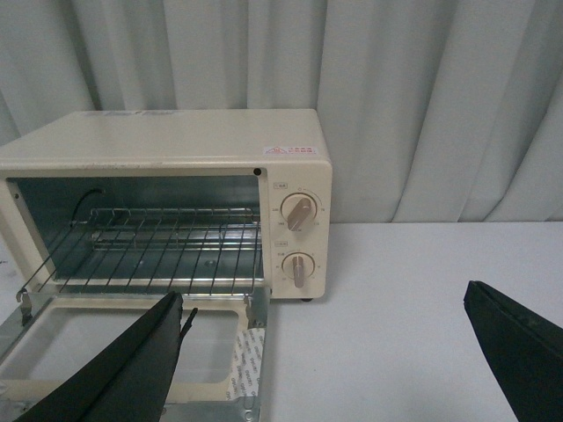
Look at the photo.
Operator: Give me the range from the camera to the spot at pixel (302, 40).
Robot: Roughly 45.5 centimeters.
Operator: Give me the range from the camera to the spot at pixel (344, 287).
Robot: Roughly 48.4 centimeters.
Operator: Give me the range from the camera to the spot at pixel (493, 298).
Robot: Roughly 8.9 centimeters.
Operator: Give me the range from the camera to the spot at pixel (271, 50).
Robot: Roughly 45.6 centimeters.
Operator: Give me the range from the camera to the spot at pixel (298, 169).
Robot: Roughly 33.4 centimeters.
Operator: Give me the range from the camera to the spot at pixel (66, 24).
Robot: Roughly 45.2 centimeters.
